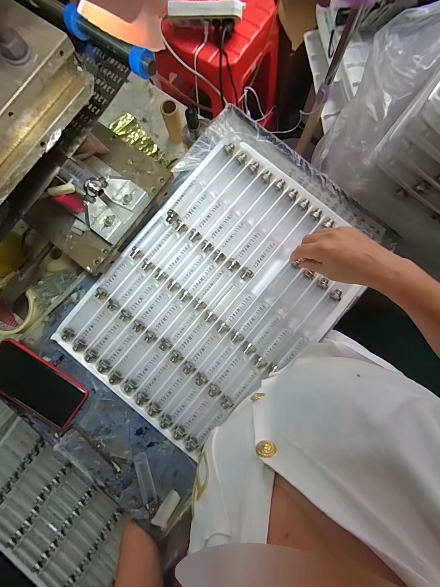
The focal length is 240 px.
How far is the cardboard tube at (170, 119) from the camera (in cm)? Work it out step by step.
Opposite edges: (166, 99), (180, 143)
Actual size ≈ 8.8 cm
Size in pixels = √((180 - 166)² + (143 - 99)²) = 46 px
Distance from the camera = focal length × actual size / size in pixels = 240 × 8.8 / 46 = 45.9 cm
